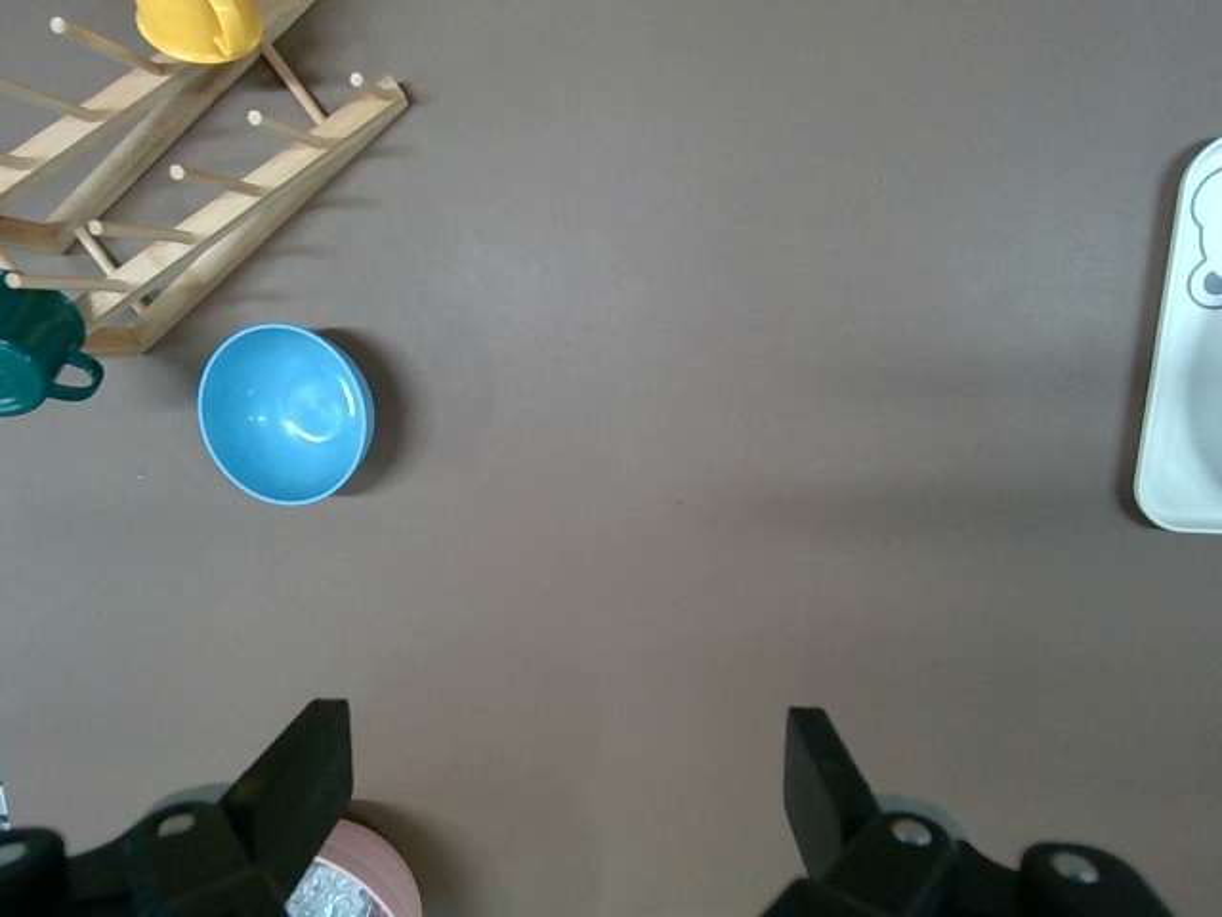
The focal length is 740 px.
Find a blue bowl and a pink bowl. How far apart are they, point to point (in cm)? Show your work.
Blue bowl: pixel (285, 411), depth: about 58.5 cm
Pink bowl: pixel (363, 870), depth: about 58.1 cm
Gap across the image: about 36.8 cm
Depth gap = 58.5 - 58.1 = 0.4 cm
Straight-line distance = sqrt(gap across the image^2 + depth gap^2) = sqrt(36.8^2 + 0.4^2) = 36.8 cm
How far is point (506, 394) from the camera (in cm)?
57.6
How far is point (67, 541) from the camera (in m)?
0.651
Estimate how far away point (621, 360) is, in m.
0.560
